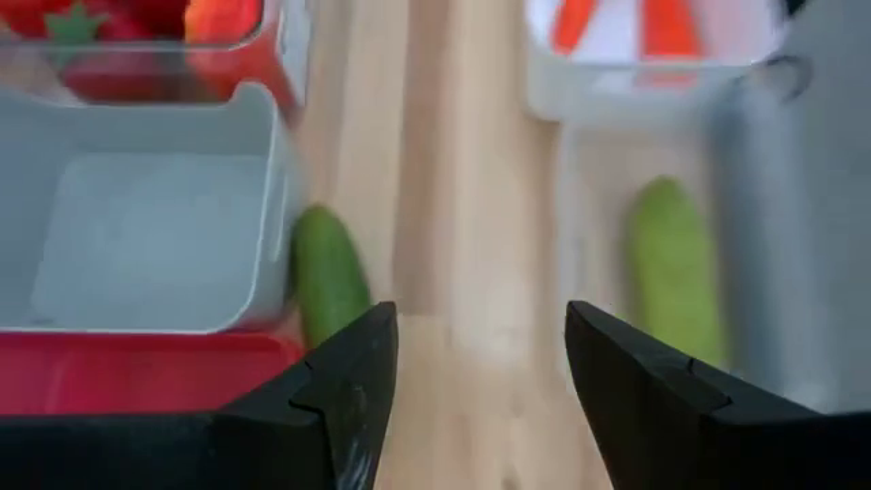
### To slip past the white basket at (588, 87) without contact, should the gripper travel along the left or right part of the frame?
(A) right
(B) left
(B) left

### Would the white basket at (588, 87) be left of centre in a horizontally flipped copy of this image?
(A) no
(B) yes
(B) yes

### If the gripper's shell got scuffed by the green avocado-like fruit at (328, 278), which side, right or left in the camera's view, would the scuff most likely be on?
(A) left
(B) right
(A) left

